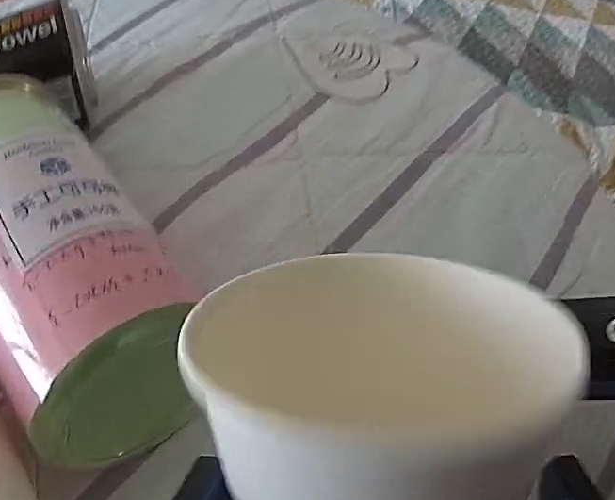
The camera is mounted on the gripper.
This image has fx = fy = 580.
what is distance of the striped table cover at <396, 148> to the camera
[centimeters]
25.9 cm
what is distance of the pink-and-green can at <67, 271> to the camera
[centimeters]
14.1 cm
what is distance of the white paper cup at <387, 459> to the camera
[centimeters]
8.0 cm
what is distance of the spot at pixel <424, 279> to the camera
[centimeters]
12.9 cm
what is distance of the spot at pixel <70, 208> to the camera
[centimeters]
15.5 cm
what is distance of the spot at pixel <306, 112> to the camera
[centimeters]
27.0 cm
